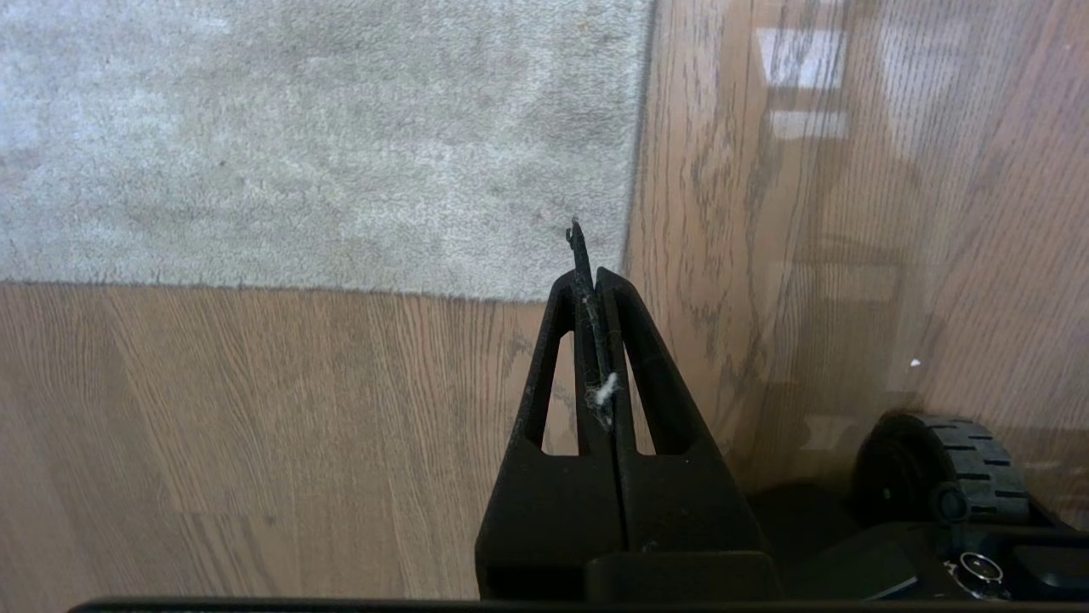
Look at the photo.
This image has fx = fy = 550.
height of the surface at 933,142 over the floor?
Approximately 0.000 m.
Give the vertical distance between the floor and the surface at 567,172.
Approximately 0.019 m.
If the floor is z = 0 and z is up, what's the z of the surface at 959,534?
Approximately 0.174 m.
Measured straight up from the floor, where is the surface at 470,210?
Approximately 0.022 m.
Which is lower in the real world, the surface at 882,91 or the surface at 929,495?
The surface at 882,91.
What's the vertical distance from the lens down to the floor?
Approximately 0.466 m.
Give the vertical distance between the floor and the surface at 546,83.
Approximately 0.017 m.
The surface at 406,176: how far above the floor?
Approximately 0.015 m.
